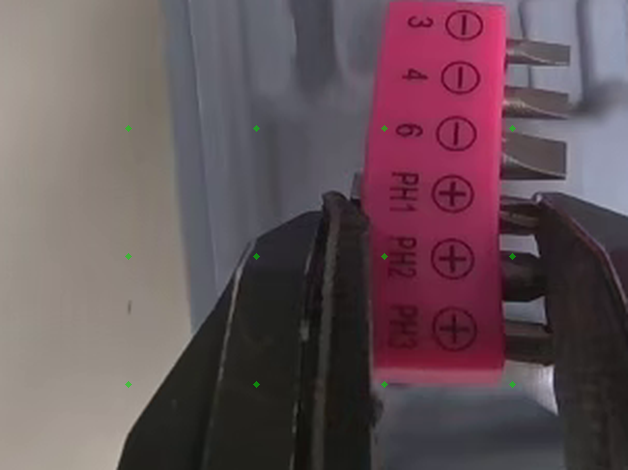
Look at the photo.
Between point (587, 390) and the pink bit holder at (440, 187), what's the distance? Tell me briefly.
Just about 3.0 centimeters.

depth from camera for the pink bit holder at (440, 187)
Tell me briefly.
9.8 centimeters from the camera.

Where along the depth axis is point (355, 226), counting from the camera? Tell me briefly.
About 8.9 centimeters from the camera.

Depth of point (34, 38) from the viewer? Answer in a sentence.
Its depth is about 13.8 centimeters.

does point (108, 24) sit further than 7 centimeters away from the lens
Yes

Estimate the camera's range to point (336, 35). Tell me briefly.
Roughly 12.0 centimeters.

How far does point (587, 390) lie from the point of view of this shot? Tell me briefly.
Approximately 7.9 centimeters.

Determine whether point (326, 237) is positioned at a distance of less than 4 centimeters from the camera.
No

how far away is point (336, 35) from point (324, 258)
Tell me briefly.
~4.9 centimeters

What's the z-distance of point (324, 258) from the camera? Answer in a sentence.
It's 8.2 centimeters away.

